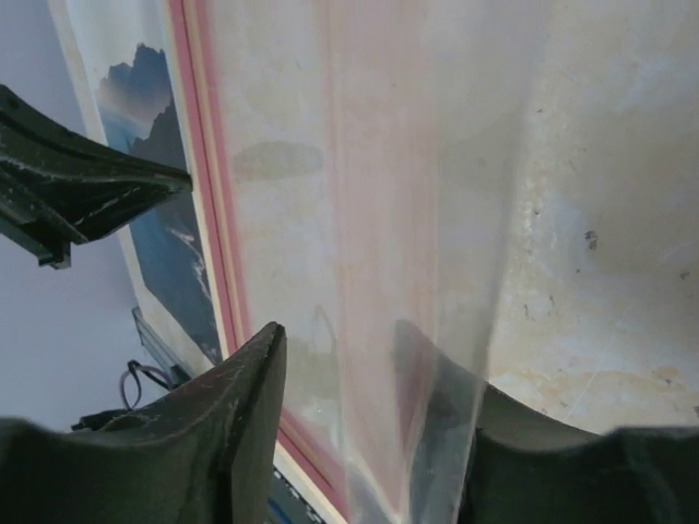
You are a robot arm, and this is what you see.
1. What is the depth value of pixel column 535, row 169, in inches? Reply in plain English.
The range from the camera to pixel column 535, row 169 is 5.8 in.
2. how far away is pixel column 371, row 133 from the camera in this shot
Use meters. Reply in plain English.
The camera sees pixel column 371, row 133 at a depth of 0.201 m.
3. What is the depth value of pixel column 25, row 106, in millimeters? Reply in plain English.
The camera sees pixel column 25, row 106 at a depth of 274 mm.
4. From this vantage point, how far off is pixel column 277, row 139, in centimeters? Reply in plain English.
Pixel column 277, row 139 lies at roughly 26.3 cm from the camera.
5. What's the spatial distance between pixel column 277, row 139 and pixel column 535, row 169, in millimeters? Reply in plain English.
In the real scene, pixel column 277, row 139 and pixel column 535, row 169 are separated by 157 mm, point to point.
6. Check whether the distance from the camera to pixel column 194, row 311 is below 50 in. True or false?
true
